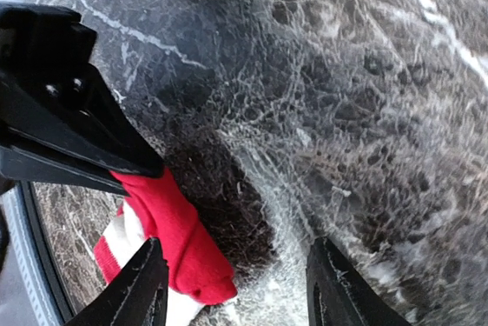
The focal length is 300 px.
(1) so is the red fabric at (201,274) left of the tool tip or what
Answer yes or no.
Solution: Yes
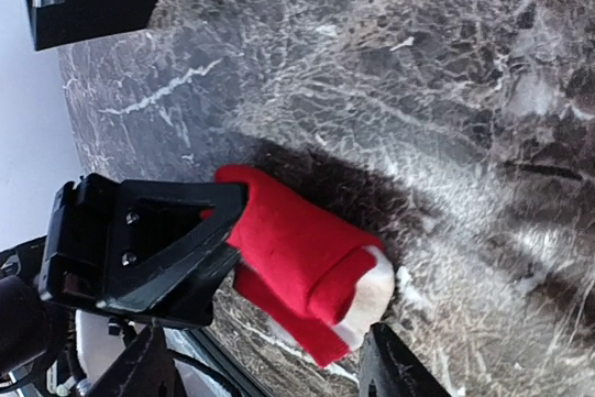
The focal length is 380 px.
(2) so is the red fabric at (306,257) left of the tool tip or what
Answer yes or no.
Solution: No
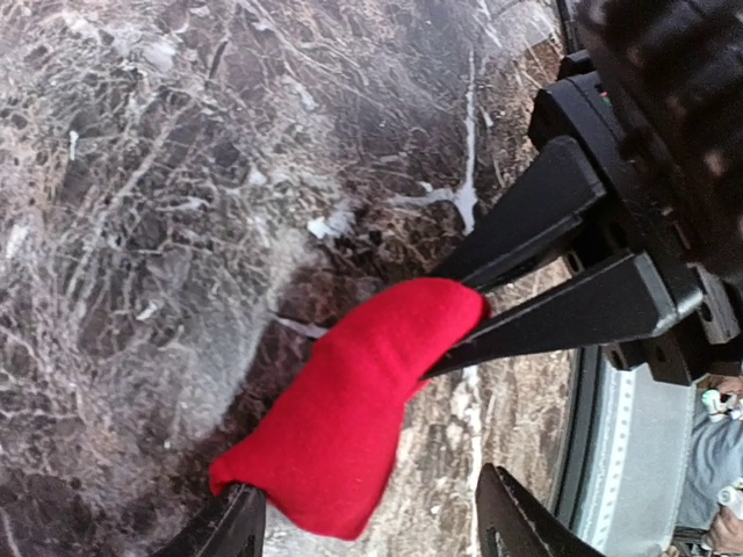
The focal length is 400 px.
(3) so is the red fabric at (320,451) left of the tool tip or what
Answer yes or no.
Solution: Yes
